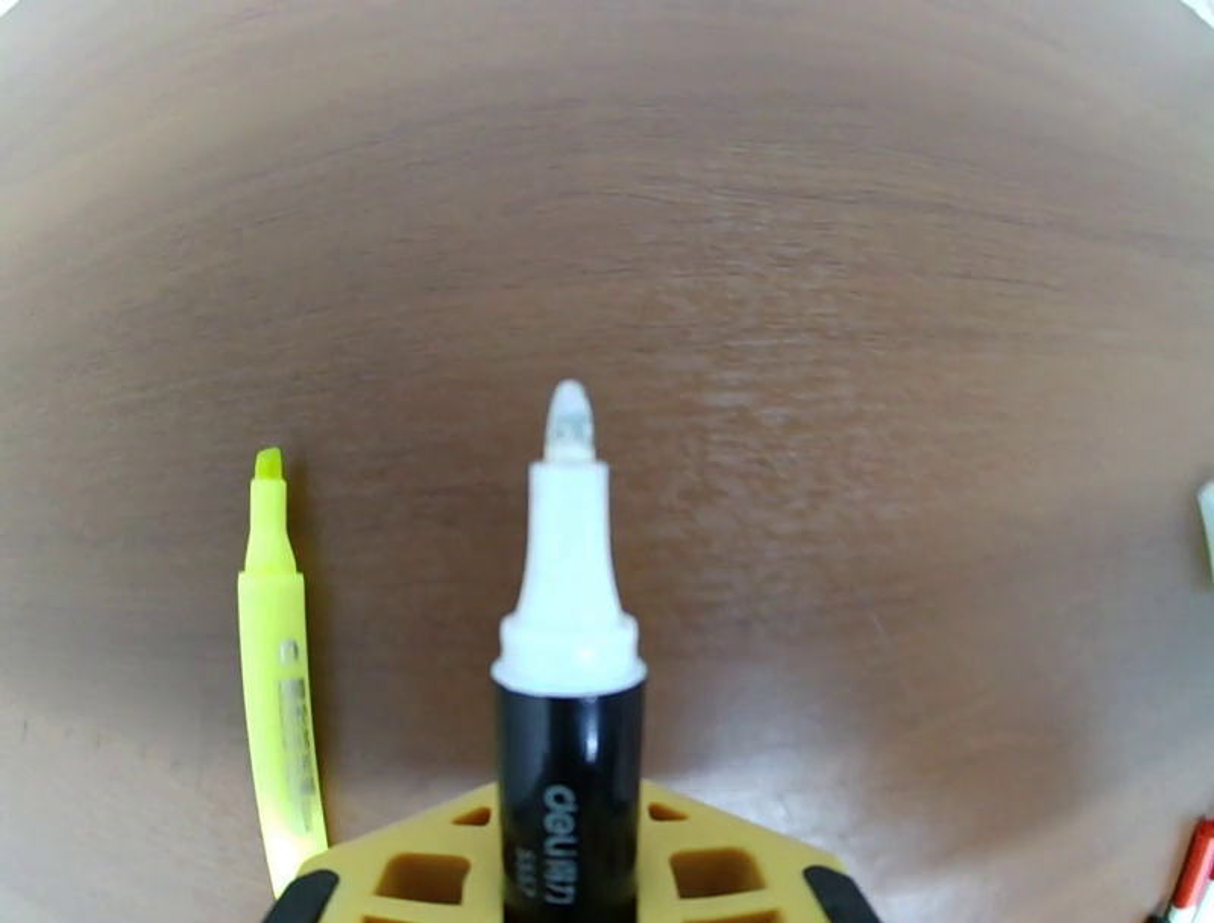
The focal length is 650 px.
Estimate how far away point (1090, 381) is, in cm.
12.7
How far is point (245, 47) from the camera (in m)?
0.14
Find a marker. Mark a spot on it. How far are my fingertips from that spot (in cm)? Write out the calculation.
Where the fingertips would meet: pixel (592, 795), depth ≈ 9.0 cm
Marker: pixel (566, 671), depth ≈ 5.6 cm
Ahead = object depth - fingertip depth = 5.6 - 9.0 = -3.4 cm
Right of the fingertips ≈ -0.3 cm
Down from the fingertips ≈ -3.1 cm
Straight-line distance = √(ahead² + right² + down²) = √((-3.4)² + (-0.3)² + (-3.1)²) = 4.6 cm
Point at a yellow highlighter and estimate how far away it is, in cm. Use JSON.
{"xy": [275, 683], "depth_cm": 11.2}
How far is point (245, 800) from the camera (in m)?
0.12
